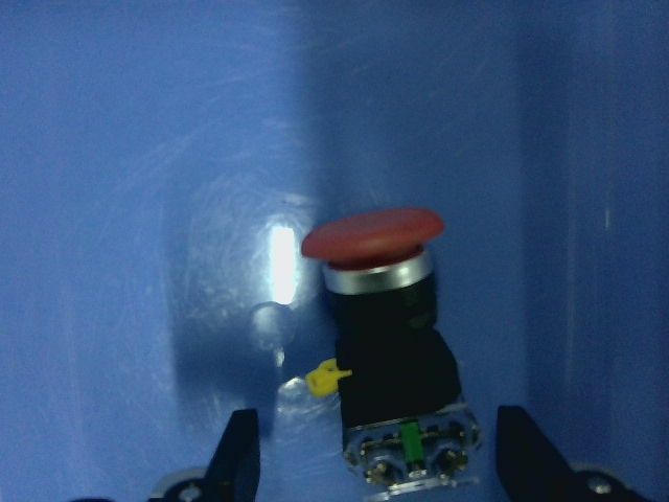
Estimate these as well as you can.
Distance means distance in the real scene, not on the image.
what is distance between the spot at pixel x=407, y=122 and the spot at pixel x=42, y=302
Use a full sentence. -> The direct distance between the spot at pixel x=407, y=122 and the spot at pixel x=42, y=302 works out to 125 millimeters.
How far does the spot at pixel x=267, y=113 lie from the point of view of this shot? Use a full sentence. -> The estimated depth of the spot at pixel x=267, y=113 from the camera is 143 millimeters.
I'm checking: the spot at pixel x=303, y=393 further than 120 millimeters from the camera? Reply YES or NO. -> YES
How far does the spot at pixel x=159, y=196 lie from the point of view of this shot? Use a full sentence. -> Along the camera's viewing axis, the spot at pixel x=159, y=196 is 146 millimeters out.
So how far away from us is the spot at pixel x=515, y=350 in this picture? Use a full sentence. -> The spot at pixel x=515, y=350 is at a depth of 152 millimeters.
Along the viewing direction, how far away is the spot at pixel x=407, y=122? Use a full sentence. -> The camera's distance to the spot at pixel x=407, y=122 comes out to 143 millimeters.
